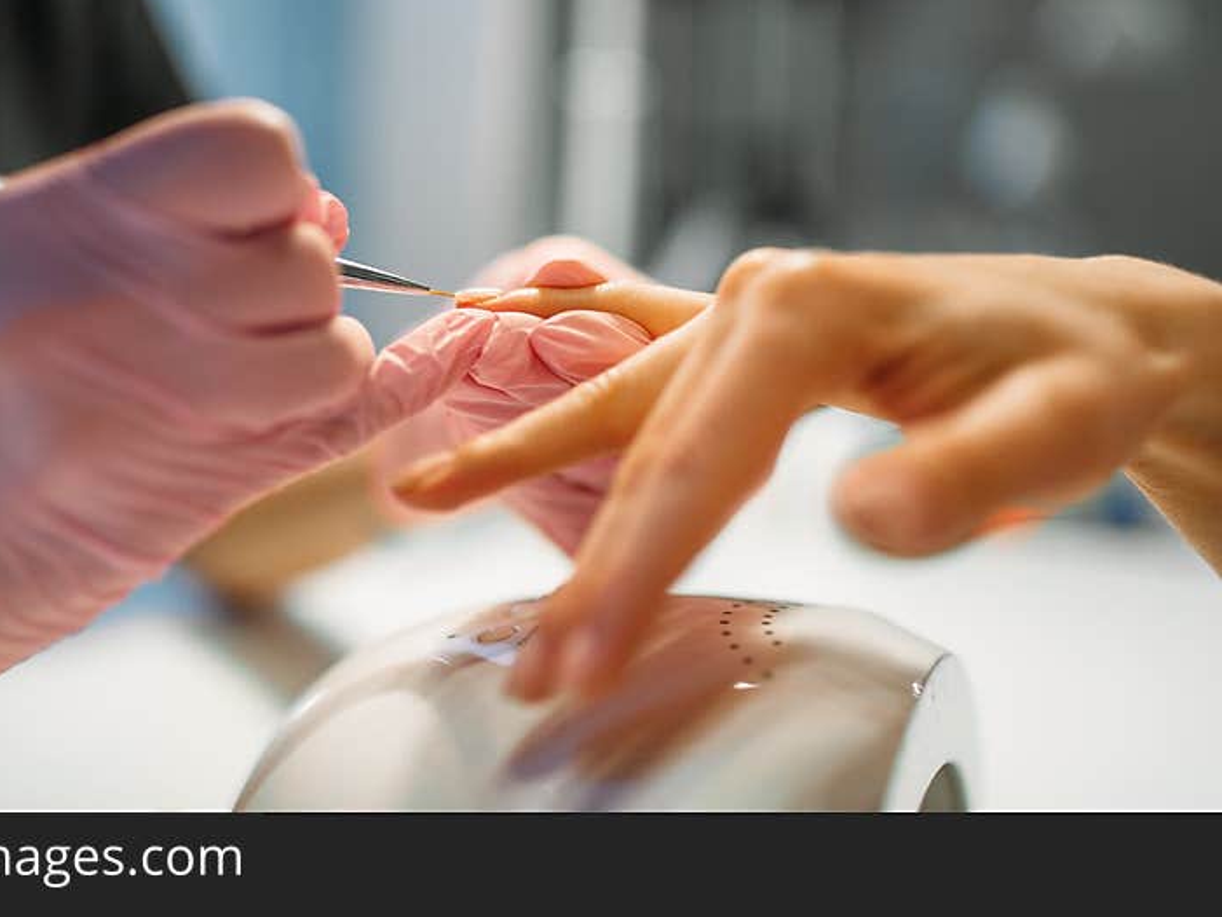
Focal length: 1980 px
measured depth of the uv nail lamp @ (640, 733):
0.467 metres
